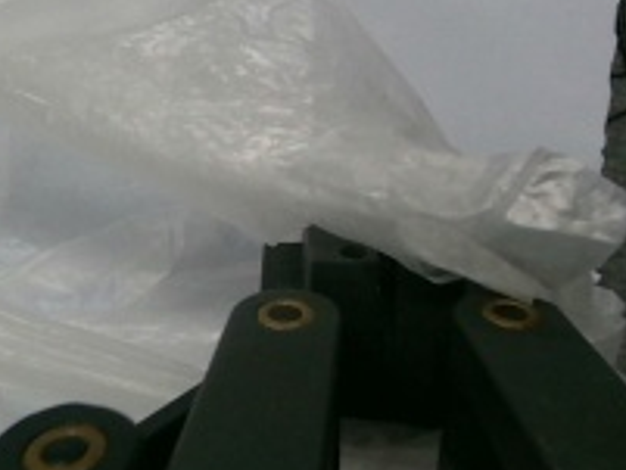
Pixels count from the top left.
Tell me how far into the scene point column 431, row 256 sits, measured from the camera. Round it. Reply in plain English. Depth: 8 centimetres.
depth of point column 160, row 256 relative to point column 375, row 359, how much more
Round it. Reply in plain English. Around 4 centimetres, I think.
What's the camera's distance to point column 468, row 393? Round it. Reply in plain English. 7 centimetres or so.
distance from camera to point column 440, row 431? Round it. Reply in plain English. About 8 centimetres.
Looking at this photo, what's the depth of point column 571, row 384? Round it. Reply in plain English. Point column 571, row 384 sits about 6 centimetres away.
